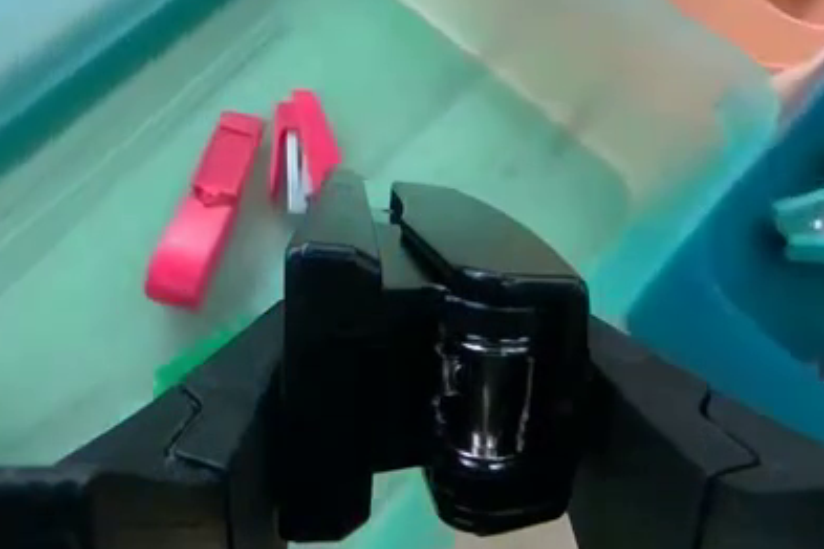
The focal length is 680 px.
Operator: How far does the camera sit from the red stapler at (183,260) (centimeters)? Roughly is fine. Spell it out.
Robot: Twenty-one centimetres
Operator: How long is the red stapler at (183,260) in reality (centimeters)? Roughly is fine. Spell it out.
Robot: Seven centimetres
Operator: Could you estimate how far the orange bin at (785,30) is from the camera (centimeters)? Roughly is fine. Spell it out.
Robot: Twenty centimetres
